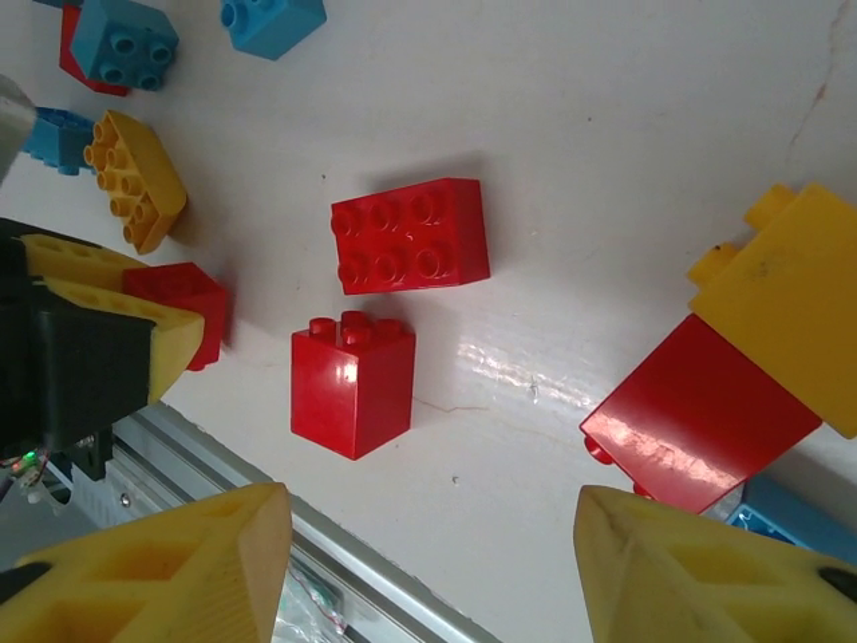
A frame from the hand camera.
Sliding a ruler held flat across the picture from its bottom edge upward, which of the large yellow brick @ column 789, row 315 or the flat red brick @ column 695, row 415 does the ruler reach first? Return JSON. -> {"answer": "the flat red brick"}
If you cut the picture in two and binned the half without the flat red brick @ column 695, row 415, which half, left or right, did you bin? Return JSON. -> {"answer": "left"}
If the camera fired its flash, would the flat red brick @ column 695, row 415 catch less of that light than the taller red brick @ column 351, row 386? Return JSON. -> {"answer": "no"}
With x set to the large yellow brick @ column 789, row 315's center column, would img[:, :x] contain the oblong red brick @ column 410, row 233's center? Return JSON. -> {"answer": "yes"}
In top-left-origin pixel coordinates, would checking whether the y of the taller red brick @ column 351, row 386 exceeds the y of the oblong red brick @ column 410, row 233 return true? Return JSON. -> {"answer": "yes"}
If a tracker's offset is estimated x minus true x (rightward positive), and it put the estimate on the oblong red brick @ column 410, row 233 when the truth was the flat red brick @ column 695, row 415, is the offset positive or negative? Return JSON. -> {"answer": "negative"}
